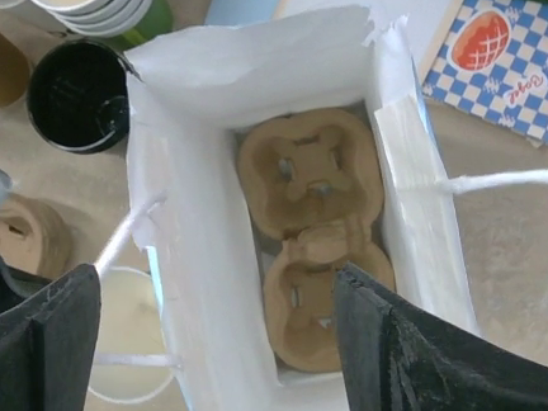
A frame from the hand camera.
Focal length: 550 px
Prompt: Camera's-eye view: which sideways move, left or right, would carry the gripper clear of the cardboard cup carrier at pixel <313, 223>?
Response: left

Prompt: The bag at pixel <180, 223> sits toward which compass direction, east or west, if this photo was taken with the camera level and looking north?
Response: west

